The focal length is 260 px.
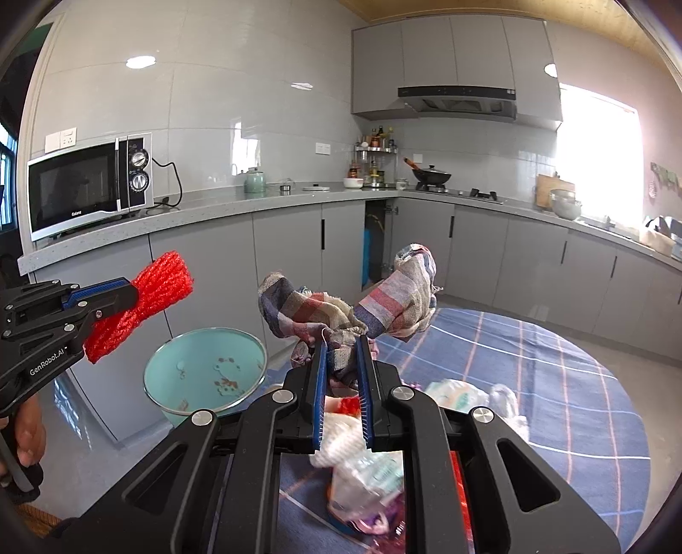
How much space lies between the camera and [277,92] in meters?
1.39

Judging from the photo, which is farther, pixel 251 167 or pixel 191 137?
pixel 251 167

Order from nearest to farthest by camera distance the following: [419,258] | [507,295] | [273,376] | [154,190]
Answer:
[419,258], [273,376], [154,190], [507,295]

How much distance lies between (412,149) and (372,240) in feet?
3.21

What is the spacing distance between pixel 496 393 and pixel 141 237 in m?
0.86

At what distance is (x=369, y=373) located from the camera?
0.297 ft

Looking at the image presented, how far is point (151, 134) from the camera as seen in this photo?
1.941 feet

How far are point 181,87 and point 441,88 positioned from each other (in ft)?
5.47

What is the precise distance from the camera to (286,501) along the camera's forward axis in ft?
0.54

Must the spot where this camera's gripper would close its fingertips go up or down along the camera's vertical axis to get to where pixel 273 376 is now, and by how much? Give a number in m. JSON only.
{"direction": "down", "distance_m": 0.095}

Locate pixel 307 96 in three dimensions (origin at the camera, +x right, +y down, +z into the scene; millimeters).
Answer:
(-217, -1352, 1604)

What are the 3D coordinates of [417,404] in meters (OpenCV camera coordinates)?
(0.024, 0.038, 0.070)

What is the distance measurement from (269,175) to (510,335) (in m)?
1.60

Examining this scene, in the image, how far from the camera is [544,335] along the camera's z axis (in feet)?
1.29

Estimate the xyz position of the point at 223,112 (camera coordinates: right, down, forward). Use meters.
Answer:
(-0.641, -0.946, 1.169)

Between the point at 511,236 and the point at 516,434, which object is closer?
the point at 516,434

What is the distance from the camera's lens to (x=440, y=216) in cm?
166.8

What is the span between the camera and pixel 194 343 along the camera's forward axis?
1.459ft

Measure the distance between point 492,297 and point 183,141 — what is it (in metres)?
2.12

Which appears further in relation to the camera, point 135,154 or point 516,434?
point 135,154

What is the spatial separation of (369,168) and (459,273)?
50.35 inches

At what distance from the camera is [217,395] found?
0.49 metres

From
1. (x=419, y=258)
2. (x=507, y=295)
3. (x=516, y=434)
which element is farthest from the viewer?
(x=507, y=295)

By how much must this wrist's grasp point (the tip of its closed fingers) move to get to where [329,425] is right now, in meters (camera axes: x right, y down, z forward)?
(-0.007, 0.079, 0.056)

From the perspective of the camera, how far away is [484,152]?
1770 mm

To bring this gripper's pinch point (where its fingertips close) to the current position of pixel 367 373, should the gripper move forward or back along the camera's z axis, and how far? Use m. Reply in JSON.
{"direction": "back", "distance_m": 0.039}

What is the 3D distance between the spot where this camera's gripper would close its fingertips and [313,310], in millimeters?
25
